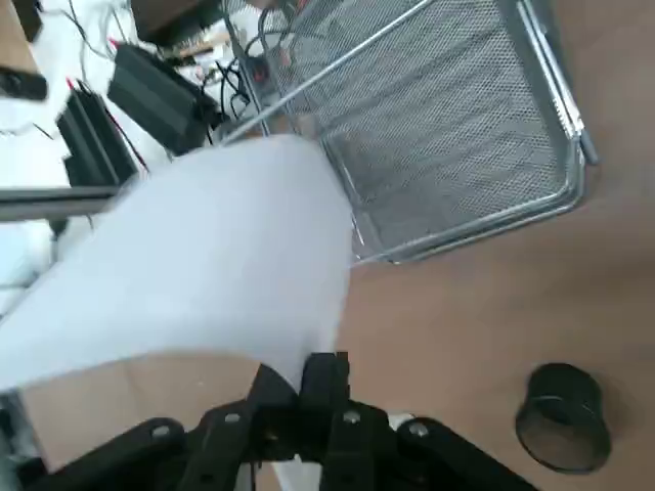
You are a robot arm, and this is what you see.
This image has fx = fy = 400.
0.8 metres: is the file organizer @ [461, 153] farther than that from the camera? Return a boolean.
false
